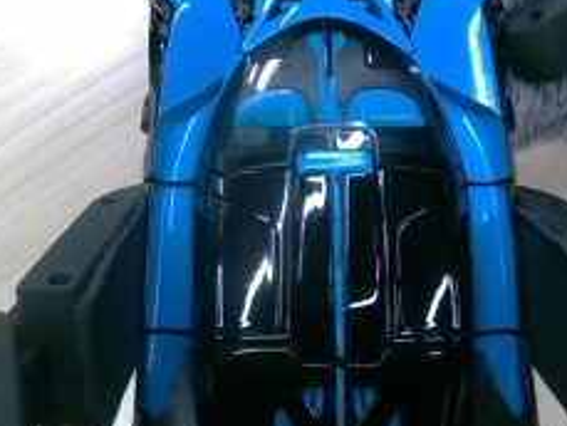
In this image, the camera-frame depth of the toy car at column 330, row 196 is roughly 8 centimeters.
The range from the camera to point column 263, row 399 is 8 centimeters.
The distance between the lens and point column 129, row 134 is 21 centimeters.
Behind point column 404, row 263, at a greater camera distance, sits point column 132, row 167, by 13 centimeters.
